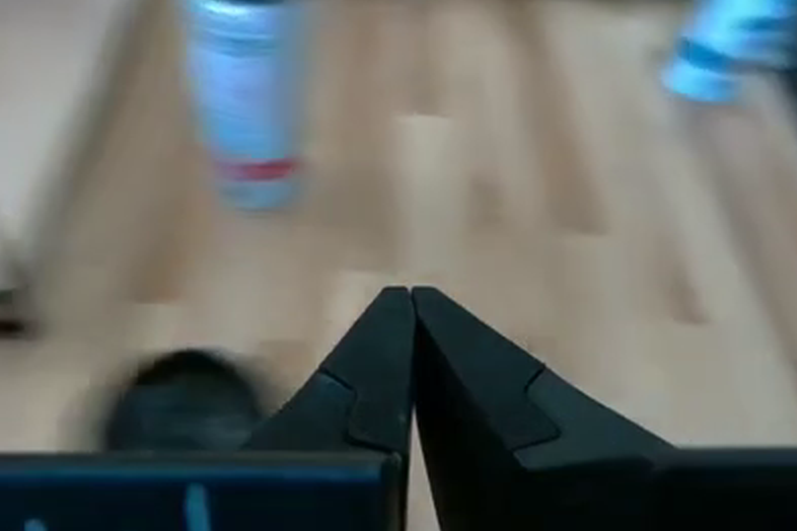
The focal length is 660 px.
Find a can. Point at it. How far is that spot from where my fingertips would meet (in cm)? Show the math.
Where the fingertips would meet: pixel (414, 319), depth ≈ 11.0 cm
Can: pixel (242, 9), depth ≈ 29.9 cm
Forward = object depth - fingertip depth = 29.9 - 11.0 = 18.9 cm
Right of the fingertips ≈ -6.1 cm
Down from the fingertips ≈ -10.8 cm
Total distance = √(forward² + right² + down²) = √(18.9² + (-6.1)² + (-10.8)²) = 22.6 cm
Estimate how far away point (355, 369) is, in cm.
7.4
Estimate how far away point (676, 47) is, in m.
0.58
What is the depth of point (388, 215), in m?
0.43
